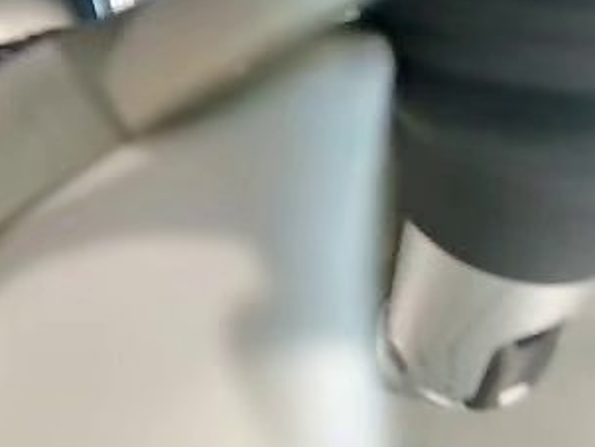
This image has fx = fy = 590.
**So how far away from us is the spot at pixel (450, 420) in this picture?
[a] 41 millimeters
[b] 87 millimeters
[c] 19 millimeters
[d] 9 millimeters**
b

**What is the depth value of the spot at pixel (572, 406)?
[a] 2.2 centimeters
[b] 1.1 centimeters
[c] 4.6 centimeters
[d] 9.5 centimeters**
d

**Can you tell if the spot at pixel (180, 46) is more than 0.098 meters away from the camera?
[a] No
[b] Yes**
a

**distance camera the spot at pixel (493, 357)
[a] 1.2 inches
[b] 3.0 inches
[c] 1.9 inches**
b

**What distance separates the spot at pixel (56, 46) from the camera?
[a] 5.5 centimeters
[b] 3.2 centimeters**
a

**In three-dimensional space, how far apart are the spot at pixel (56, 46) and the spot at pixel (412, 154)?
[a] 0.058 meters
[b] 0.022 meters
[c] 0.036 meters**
c

